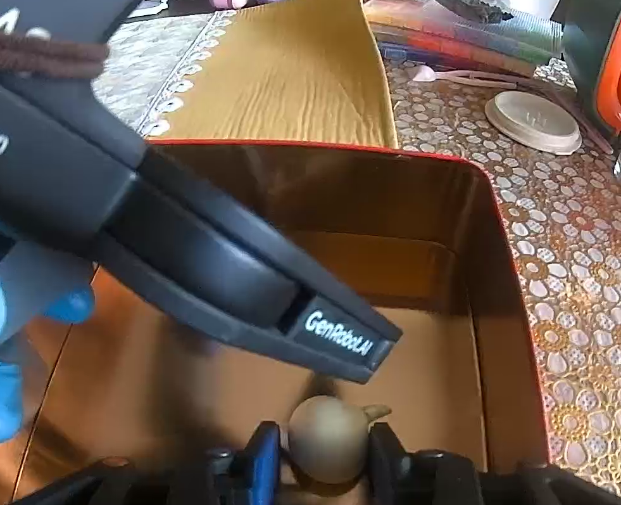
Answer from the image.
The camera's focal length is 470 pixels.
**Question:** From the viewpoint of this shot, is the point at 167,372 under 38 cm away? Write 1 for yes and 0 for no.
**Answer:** 1

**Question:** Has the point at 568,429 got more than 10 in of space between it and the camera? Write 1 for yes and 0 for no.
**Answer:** 0

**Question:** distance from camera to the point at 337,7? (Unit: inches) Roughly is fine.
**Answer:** Roughly 17 in.

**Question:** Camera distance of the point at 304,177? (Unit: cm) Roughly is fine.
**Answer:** 22 cm from the camera.

